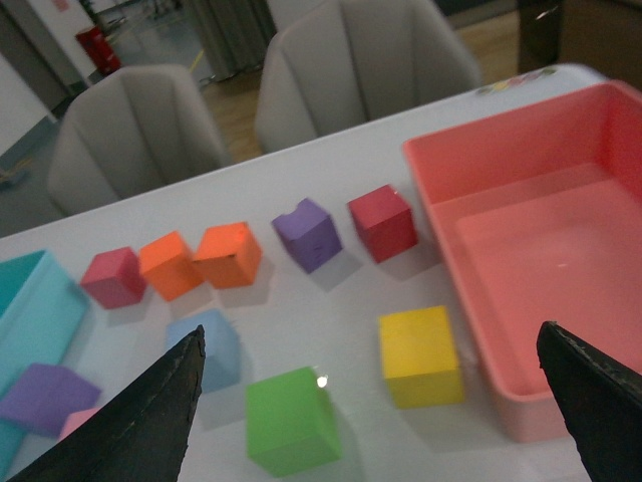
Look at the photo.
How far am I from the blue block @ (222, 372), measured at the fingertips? Approx. 350 mm.
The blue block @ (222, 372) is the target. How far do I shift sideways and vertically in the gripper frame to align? 112 mm left and 251 mm down.
